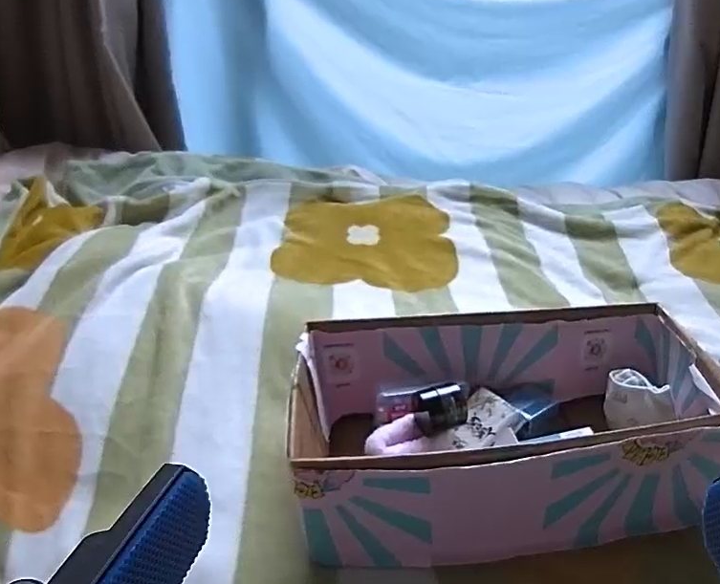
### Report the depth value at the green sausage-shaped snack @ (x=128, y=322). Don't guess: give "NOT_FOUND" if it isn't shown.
NOT_FOUND

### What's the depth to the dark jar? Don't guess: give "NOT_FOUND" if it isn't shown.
42.3 centimetres

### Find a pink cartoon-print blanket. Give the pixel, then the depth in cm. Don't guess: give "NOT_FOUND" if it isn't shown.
NOT_FOUND

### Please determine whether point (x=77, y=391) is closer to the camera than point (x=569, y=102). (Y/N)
Y

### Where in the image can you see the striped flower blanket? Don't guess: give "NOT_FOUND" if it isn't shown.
(x=76, y=390)

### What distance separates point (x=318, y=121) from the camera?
122.9 centimetres

